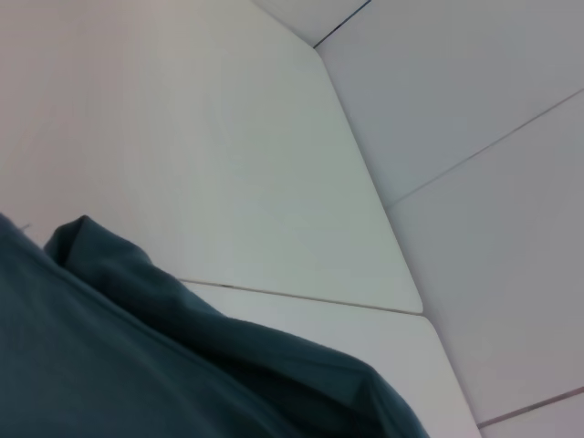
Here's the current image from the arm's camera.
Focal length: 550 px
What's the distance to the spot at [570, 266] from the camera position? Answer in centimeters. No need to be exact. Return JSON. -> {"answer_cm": 78}
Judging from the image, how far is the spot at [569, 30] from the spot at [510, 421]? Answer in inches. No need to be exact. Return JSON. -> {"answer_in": 23}
